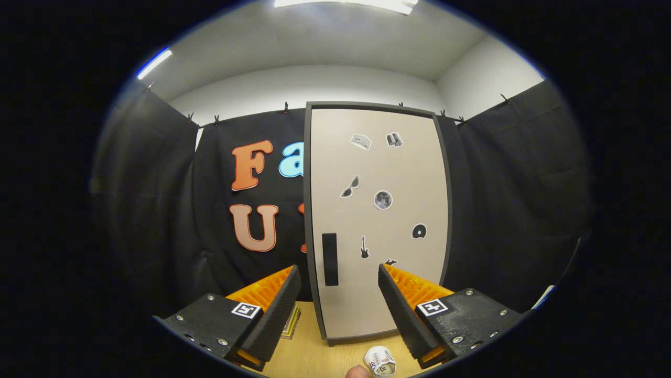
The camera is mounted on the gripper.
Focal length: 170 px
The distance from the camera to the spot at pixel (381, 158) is 385 mm.
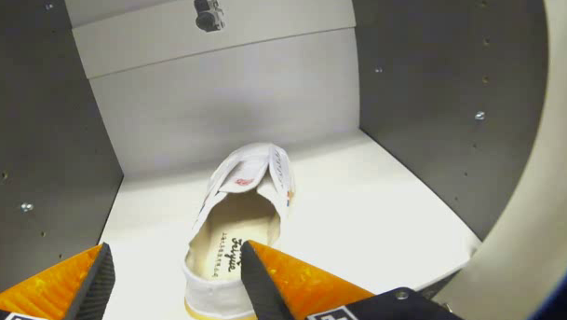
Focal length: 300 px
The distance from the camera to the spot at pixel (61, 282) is 89 mm.
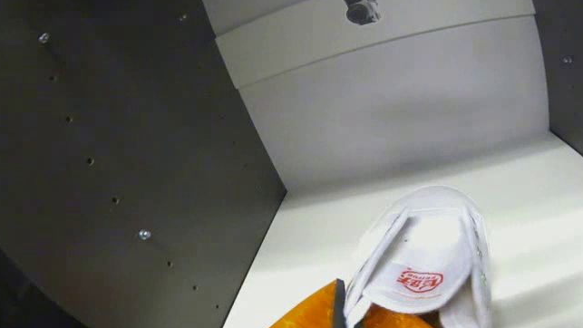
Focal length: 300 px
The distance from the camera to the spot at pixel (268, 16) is 279 mm.
